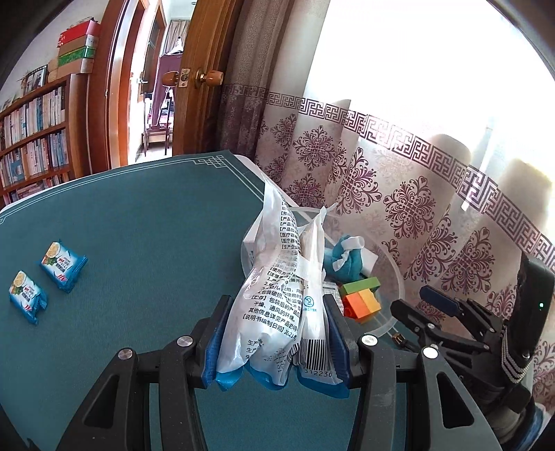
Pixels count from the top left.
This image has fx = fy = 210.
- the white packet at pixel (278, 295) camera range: 9.2 cm
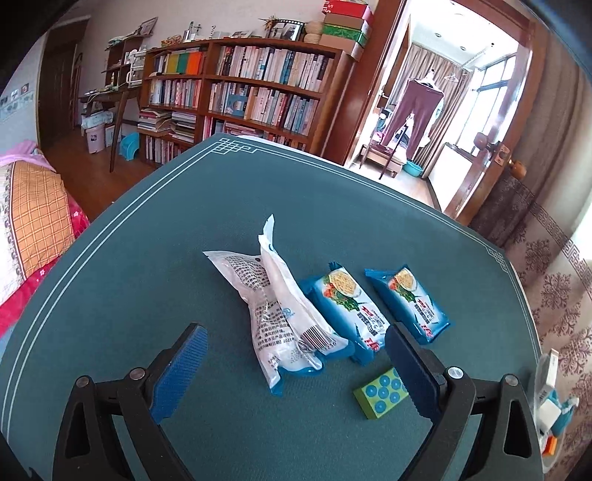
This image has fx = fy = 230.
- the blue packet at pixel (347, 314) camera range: 17.8 cm
